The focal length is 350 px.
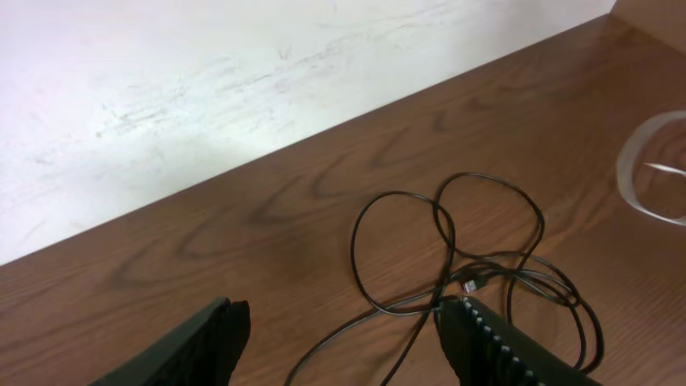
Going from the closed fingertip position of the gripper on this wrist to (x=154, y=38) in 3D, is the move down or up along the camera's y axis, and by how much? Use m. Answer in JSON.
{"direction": "up", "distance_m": 0.197}

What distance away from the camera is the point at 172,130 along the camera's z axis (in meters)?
0.450

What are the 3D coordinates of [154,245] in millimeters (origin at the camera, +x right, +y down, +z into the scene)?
(-265, 72, 482)

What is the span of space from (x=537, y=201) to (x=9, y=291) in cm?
72.9

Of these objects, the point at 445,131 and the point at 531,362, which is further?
the point at 445,131

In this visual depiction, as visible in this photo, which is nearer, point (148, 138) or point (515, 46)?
point (148, 138)

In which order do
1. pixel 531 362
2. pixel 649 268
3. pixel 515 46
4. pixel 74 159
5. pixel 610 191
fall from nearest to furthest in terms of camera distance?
pixel 531 362, pixel 74 159, pixel 649 268, pixel 610 191, pixel 515 46

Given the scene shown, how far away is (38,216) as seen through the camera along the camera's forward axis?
443 mm

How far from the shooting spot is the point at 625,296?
0.426 m

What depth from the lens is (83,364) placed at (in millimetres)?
398

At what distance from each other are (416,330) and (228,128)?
0.365 m

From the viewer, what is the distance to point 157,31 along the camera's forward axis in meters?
0.358

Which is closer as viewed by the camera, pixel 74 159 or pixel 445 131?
pixel 74 159

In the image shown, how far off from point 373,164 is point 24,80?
0.421 meters

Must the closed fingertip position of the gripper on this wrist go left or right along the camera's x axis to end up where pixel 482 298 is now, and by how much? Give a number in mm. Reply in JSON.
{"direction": "right", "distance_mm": 171}

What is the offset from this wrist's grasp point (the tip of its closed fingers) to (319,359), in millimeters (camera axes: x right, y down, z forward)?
(-28, 156, 300)

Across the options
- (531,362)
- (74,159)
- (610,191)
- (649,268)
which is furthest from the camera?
(610,191)

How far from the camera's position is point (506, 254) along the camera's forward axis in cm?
45.9

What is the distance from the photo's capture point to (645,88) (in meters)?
0.638

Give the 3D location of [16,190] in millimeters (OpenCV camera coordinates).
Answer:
(-387, -3, 405)

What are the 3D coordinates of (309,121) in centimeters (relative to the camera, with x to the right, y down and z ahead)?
(-5.9, -11.5, 56.2)

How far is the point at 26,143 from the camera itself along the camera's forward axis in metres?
0.374

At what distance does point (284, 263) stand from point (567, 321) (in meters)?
0.355

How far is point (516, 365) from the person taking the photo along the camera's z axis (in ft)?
0.207

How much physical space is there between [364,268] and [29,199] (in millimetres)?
423

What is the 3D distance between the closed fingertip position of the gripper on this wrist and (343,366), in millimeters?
337

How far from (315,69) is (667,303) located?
0.539 metres
